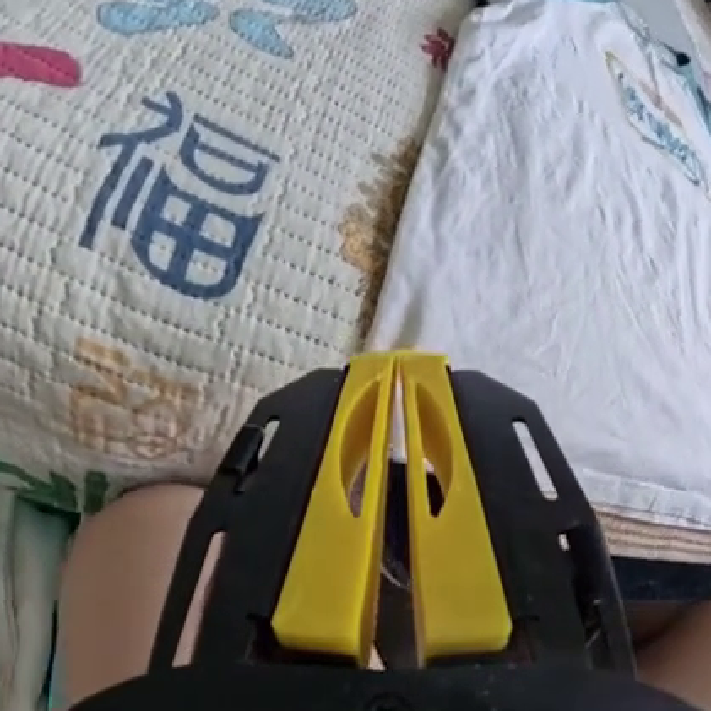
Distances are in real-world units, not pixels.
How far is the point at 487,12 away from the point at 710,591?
0.818 metres

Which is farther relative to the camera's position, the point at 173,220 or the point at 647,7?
the point at 647,7

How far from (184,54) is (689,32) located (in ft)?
5.109

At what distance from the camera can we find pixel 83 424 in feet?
0.887

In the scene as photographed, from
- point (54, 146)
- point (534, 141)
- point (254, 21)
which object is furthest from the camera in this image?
point (534, 141)

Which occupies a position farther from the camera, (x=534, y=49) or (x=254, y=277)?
(x=534, y=49)

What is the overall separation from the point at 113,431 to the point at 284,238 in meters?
0.163

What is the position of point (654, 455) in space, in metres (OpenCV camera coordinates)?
(0.312, 0.107, 0.430)

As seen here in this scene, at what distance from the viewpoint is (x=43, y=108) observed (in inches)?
9.22

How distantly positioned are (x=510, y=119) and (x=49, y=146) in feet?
1.320

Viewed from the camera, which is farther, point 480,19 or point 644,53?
point 644,53

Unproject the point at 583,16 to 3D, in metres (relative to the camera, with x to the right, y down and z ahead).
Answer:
(0.342, -0.528, 0.565)

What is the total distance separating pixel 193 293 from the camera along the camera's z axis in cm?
27.0

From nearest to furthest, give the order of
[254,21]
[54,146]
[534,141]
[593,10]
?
[54,146], [254,21], [534,141], [593,10]

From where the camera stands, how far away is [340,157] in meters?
0.340

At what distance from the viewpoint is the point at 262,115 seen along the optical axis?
315 mm

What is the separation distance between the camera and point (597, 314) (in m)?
0.419

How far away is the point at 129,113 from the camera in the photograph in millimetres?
266

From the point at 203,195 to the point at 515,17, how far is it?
17.76 inches

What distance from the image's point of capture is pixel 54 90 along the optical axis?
9.44 inches

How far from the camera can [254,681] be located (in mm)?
52

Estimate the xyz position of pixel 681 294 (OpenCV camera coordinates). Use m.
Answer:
(0.415, -0.077, 0.513)

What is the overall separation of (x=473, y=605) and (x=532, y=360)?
33.1 centimetres
